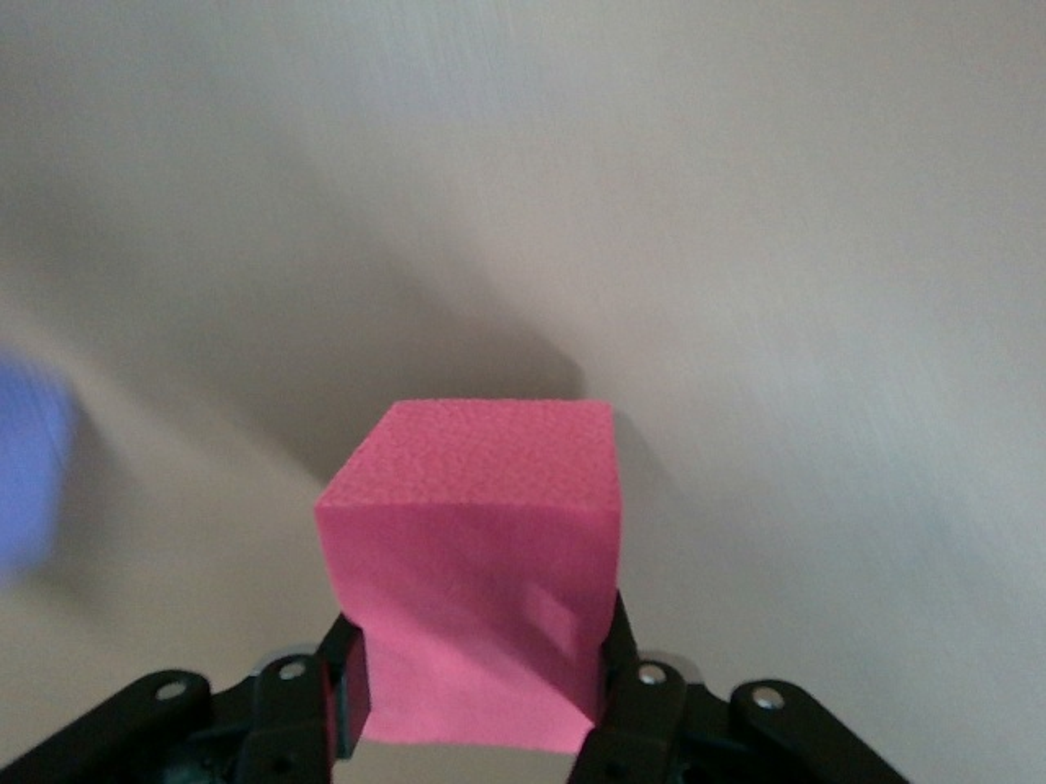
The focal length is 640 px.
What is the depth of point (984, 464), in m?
0.186
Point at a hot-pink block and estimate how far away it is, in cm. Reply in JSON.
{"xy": [469, 521], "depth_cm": 11.9}
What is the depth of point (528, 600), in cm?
12.4
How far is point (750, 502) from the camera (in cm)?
19.5
